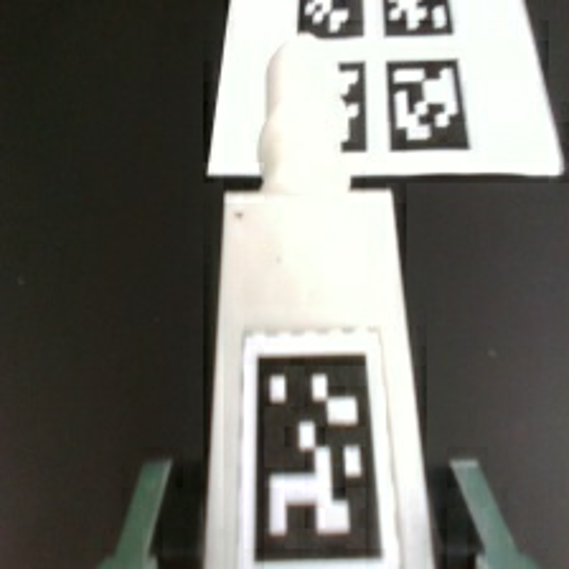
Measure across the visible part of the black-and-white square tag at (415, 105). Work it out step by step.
True span ~ 4.5 cm
Edges: (389, 107), (460, 104)
Span in the image = sqrt((460 - 389)**2 + (107 - 104)**2) = 71 px
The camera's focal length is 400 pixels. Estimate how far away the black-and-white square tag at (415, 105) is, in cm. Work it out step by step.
Depth = focal length * true span / span in the image = 400 * 4.5 / 71 = 25.4 cm
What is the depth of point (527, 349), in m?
0.201
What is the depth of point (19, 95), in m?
0.294
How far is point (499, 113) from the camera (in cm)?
25.3
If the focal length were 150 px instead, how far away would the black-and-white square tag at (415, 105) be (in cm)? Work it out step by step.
Depth = focal length * true span / span in the image = 150 * 4.5 / 71 = 9.5 cm
